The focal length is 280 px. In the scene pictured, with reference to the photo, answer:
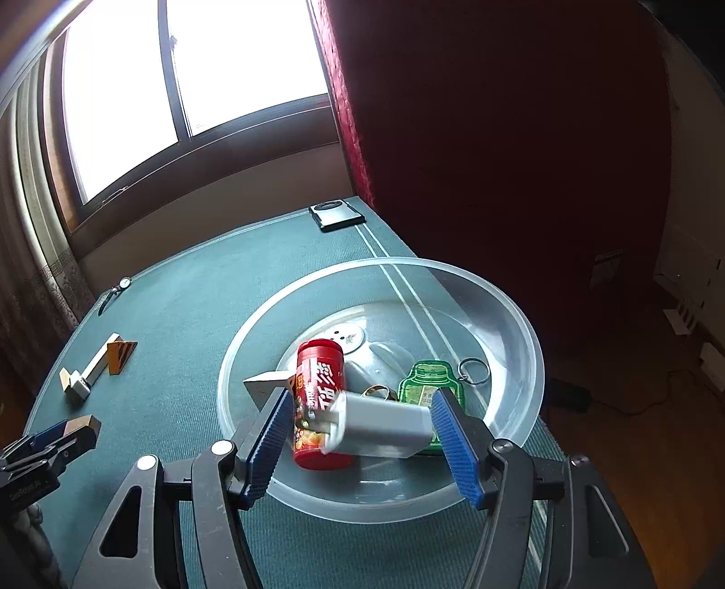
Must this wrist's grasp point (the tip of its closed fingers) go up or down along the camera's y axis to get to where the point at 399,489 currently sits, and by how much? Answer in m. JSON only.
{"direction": "down", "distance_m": 0.060}

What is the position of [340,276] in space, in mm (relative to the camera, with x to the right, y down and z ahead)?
(-23, -41, 268)

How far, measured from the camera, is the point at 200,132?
616 mm

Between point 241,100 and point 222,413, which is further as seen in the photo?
point 241,100

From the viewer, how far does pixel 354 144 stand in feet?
1.55

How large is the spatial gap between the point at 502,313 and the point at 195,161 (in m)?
0.81

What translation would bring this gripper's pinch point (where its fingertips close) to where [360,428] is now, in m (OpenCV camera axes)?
(-0.002, 0.008, -0.023)

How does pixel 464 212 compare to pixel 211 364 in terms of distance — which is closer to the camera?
pixel 211 364

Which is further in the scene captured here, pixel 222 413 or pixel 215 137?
pixel 215 137

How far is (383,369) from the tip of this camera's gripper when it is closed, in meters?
0.08

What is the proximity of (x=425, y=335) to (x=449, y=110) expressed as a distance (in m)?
0.47

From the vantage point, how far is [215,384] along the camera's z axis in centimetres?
22.0

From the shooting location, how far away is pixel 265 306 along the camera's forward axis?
237 mm

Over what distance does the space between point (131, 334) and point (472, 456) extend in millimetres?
455

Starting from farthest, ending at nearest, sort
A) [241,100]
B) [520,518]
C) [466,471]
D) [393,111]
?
[241,100] > [393,111] > [466,471] > [520,518]

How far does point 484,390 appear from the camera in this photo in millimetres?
179

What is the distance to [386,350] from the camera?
22.2 cm

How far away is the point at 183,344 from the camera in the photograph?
0.27 metres

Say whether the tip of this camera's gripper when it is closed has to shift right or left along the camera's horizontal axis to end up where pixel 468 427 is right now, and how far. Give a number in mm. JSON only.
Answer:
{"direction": "right", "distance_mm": 34}

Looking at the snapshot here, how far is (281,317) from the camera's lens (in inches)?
9.58

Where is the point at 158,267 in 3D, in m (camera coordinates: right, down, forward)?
(-0.477, -0.120, 0.515)

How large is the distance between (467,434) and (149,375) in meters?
0.32

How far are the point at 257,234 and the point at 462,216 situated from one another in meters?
0.43

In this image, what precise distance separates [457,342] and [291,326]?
0.481 feet

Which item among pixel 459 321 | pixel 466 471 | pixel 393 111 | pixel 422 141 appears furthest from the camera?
pixel 422 141

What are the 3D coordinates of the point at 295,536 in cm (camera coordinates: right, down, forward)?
(-3.9, 12.5, 12.1)

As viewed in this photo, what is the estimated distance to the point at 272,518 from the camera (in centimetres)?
13.1
